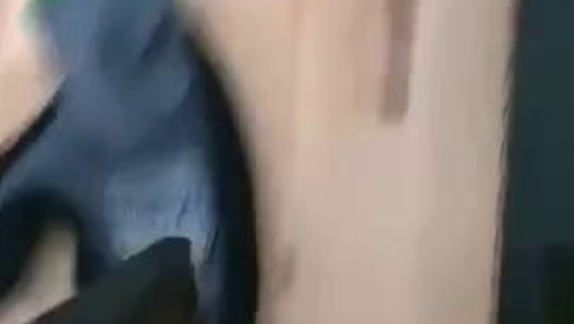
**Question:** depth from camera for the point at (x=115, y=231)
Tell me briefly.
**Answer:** Roughly 25.0 centimeters from the viewpoint.

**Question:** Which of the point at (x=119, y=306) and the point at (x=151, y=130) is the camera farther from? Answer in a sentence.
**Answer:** That's the point at (x=151, y=130).

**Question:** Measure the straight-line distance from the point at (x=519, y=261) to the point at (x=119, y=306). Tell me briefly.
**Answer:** Straight line: 17.4 centimeters.

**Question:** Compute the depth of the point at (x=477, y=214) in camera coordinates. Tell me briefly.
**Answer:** About 24.0 centimeters from the camera.

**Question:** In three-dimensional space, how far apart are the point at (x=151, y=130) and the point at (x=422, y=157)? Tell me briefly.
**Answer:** Looks like 9.8 centimeters.

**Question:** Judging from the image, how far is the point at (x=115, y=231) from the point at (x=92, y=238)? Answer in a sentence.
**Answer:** That's roughly 1.0 centimeters.

